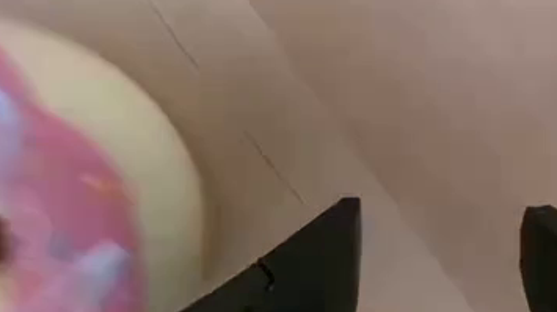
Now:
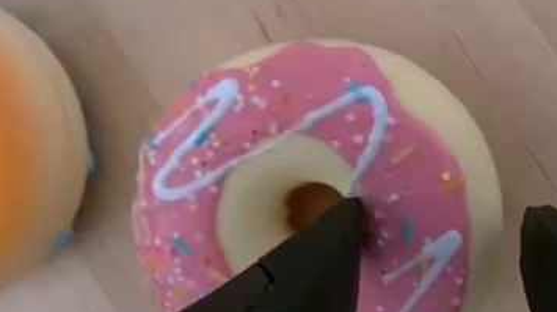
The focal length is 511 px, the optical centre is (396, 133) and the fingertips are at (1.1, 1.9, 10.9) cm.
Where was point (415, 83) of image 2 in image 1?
[53, 72]
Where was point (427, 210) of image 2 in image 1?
[71, 221]
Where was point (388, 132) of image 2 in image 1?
[10, 132]
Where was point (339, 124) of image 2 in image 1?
out of view
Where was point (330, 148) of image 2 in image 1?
out of view
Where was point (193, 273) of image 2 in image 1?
out of view
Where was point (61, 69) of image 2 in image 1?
out of view
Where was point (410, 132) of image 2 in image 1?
[41, 131]
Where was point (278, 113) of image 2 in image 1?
out of view
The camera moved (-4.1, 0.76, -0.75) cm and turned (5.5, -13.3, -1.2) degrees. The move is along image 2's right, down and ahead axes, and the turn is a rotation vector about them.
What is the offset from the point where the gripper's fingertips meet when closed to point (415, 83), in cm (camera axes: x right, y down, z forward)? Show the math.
Same point in image 1: (53, 72)
Lens distortion: small
Without the rotation = (53, 72) rotated by (-5.5, 13.3, 1.2) degrees = (207, 120)
Shift in x = 207 − 415 = -208 px
Pixels from centre = 207 − 396 = -189 px
Depth = (focal length × move right − pixels from centre × move ahead) ÷ shift = (511 × (-4.1) − (-189) × (-0.75)) ÷ (-208) = (-2095.1 − 141.75) ÷ (-208) = -2236.85 ÷ (-208) = 10.8 cm
Right of the camera = (x − centre x) × depth ÷ focal length = (415 − 396) × 10.8 ÷ 511 = 0.4 cm
Down from the camera = (y − centre y) × depth ÷ focal length = (83 − 133) × 10.8 ÷ 511 = -1.1 cm
From the fingertips = (right, down, depth) − fingertips = (0.4, -1.1, 10.8) − (1.1, 1.9, 10.9) = (-0.7, -3.0, -0.1) cm
Between the fingers? no
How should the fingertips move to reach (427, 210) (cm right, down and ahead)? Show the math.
Same point in image 1: (71, 221)
Lens distortion: small
Without the rotation = (71, 221) rotated by (-5.5, 13.3, 1.2) degrees = (212, 255)
Shift in x = 212 − 427 = -215 px
Pixels from centre = 212 − 396 = -184 px
Depth = (focal length × move right − pixels from centre × move ahead) ÷ shift = (511 × (-4.1) − (-184) × (-0.75)) ÷ (-215) = (-2095.1 − 138) ÷ (-215) = -2233.1 ÷ (-215) = 10.4 cm
Right of the camera = (x − centre x) × depth ÷ focal length = (427 − 396) × 10.4 ÷ 511 = 0.6 cm
Down from the camera = (y − centre y) × depth ÷ focal length = (210 − 133) × 10.4 ÷ 511 = 1.6 cm
From the fingertips = (right, down, depth) − fingertips = (0.6, 1.6, 10.4) − (1.1, 1.9, 10.9) = (-0.5, -0.3, -0.5) cm
Between the fingers? yes
